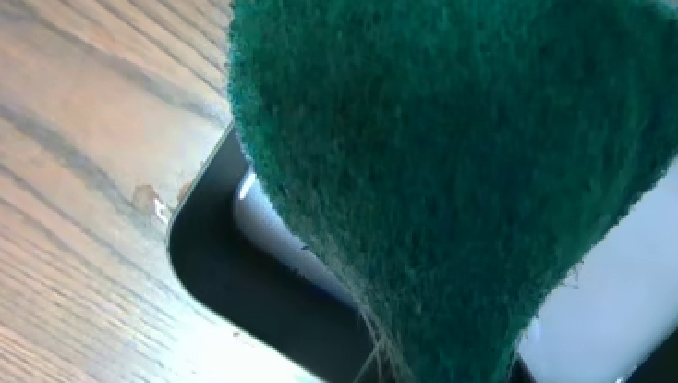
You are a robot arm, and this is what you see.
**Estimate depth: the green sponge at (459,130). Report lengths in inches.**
Approximately 2.6 in

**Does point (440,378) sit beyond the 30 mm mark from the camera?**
Yes

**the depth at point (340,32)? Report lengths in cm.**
Approximately 6.8 cm

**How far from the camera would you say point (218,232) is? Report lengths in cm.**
Approximately 23.9 cm

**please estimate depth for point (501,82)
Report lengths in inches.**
Approximately 2.5 in

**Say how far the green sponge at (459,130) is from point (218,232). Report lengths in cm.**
Approximately 18.3 cm

